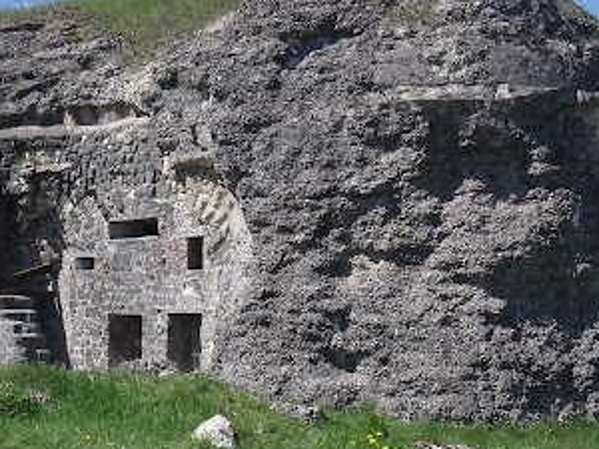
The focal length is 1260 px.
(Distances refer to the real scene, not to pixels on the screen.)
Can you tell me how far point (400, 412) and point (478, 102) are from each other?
3.47 meters

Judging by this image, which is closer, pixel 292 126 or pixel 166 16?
pixel 292 126

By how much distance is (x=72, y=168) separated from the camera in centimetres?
1744

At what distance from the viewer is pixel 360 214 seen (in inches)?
558

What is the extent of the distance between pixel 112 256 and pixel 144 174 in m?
1.19

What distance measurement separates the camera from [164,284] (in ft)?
51.9

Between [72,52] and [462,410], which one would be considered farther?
[72,52]

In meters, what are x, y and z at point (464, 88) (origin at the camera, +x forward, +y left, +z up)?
(14.08, -1.80, 1.50)

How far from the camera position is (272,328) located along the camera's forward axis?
46.5 feet

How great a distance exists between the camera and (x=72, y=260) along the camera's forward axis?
17412 mm

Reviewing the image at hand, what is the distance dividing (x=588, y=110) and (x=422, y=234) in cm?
236

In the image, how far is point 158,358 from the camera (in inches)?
619

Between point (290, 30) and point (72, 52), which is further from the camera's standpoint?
point (72, 52)

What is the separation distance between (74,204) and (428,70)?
5.73 m

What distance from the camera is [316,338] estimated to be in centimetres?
1399

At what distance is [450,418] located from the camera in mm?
13321

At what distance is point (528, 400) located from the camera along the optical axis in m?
13.4

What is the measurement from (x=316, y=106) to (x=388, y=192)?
53.3 inches

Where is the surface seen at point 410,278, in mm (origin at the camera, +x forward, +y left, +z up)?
(13917, -1200, -588)

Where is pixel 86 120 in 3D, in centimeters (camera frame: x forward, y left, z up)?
(1795, 306, 150)

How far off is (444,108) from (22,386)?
18.0 ft
